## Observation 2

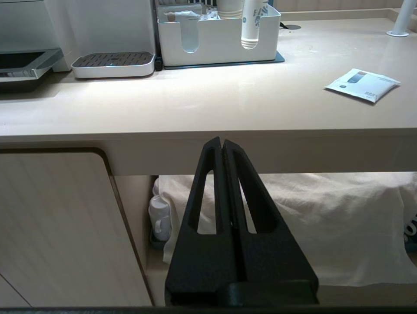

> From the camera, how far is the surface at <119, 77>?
647 mm
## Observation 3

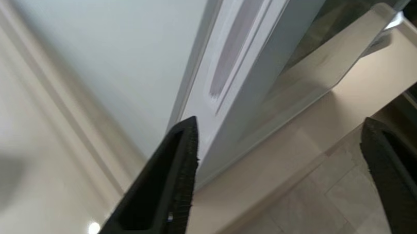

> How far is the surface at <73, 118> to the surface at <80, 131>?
20 mm
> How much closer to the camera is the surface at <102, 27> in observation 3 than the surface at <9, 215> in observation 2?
261 mm
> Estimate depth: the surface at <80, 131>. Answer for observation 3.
403 mm
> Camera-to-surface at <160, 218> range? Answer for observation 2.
773 mm
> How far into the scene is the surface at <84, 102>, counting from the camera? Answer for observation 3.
437 mm
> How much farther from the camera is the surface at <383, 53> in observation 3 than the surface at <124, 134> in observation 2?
303 mm
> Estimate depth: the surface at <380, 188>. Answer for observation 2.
749 mm
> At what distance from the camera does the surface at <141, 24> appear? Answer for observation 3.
289 mm
